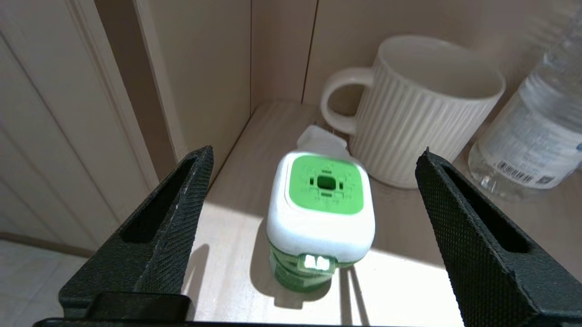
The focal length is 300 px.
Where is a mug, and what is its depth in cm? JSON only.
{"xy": [423, 108], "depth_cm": 19.2}
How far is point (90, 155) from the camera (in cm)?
56.8
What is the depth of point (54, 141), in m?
0.56
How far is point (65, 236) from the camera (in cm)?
89.2
